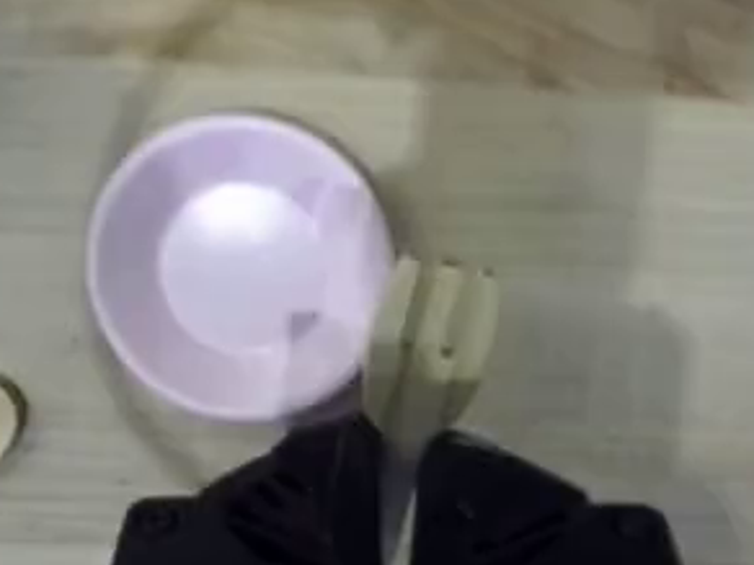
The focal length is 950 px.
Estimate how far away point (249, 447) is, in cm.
27.0
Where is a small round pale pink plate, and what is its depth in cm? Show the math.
Location: (238, 238)
Edge pixels: (189, 408), (280, 122)
Size in pixels = sqrt((280 - 189)^2 + (408 - 122)^2) = 300 px
Actual size ≈ 7.9 cm
Distance from the camera = focal length * actual size / size in pixels = 950 * 7.9 / 300 = 25.0 cm
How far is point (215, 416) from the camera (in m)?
0.255
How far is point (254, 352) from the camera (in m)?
0.255
